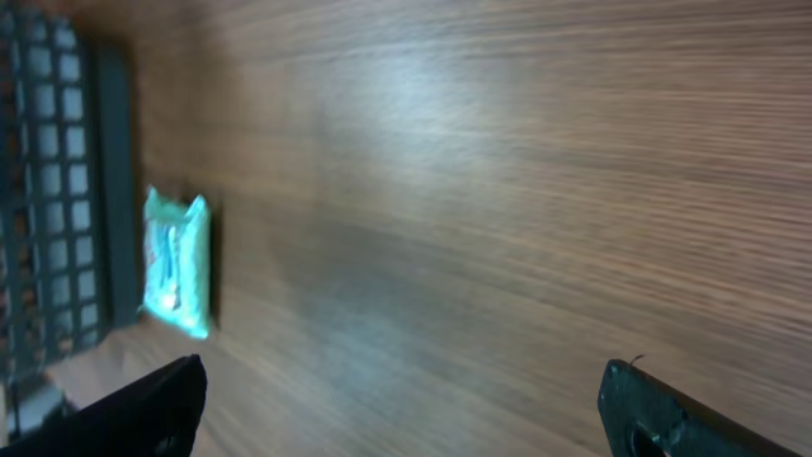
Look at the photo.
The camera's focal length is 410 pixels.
Input: What would the green packet measure tip to tip?
Output: roughly 11.1 cm
Input: Depth to the green packet, please.
Output: roughly 34.9 cm
